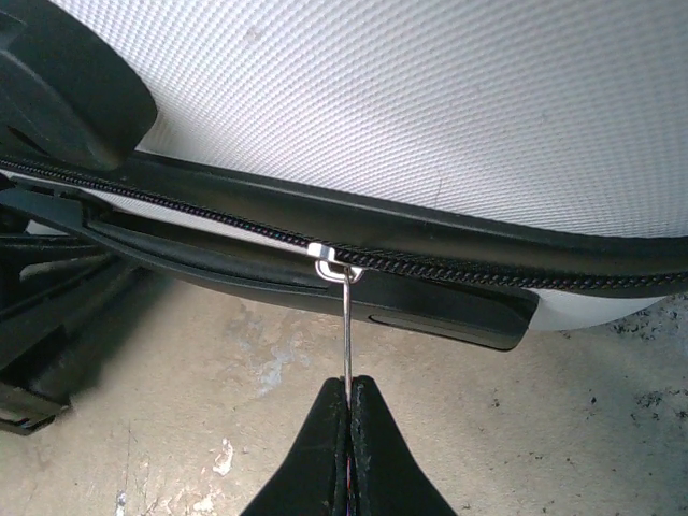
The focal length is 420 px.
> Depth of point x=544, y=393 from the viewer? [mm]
Around 170 mm.
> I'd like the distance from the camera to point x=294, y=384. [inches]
The depth is 7.8 in.
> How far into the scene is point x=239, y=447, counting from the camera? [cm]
Looks like 19.4 cm.
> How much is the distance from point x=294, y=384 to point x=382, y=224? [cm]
Around 13.0 cm.
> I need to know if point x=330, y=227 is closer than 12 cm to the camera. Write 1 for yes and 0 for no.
1
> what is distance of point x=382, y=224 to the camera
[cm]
Around 9.1 cm.
